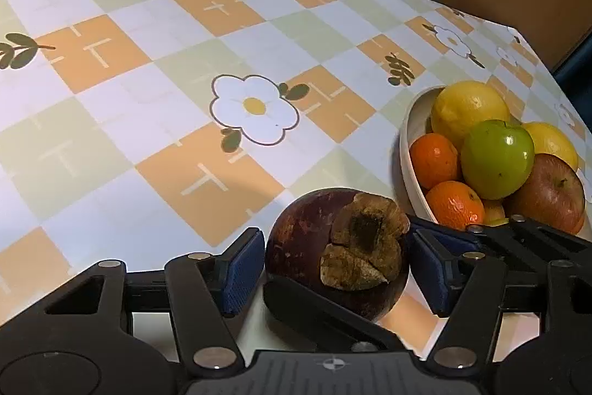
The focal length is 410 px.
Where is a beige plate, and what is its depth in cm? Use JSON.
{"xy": [417, 123], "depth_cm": 28.3}
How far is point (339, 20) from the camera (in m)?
0.362
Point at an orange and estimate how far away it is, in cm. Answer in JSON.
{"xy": [432, 152], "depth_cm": 24.4}
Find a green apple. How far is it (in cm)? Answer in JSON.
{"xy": [496, 149], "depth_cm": 22.2}
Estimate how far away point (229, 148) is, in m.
0.214
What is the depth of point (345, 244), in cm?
13.2
